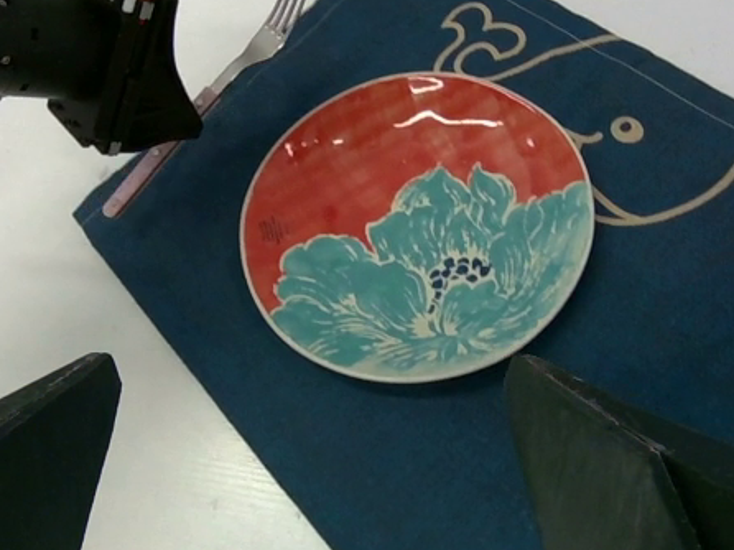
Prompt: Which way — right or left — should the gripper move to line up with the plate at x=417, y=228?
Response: right

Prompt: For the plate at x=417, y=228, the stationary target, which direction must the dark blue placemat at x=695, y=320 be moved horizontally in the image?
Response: left

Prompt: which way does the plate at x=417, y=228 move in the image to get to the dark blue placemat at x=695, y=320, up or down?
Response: down

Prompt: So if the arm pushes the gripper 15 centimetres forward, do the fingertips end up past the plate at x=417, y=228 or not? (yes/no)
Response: no

